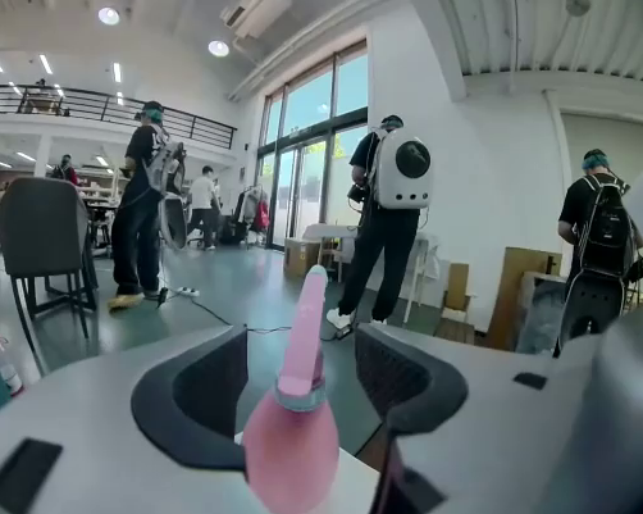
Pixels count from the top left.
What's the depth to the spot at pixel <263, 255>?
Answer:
139.3 in
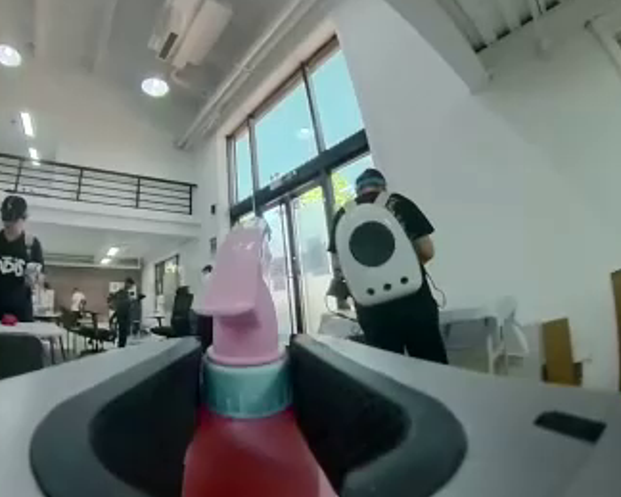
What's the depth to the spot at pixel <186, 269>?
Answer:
241.9 in
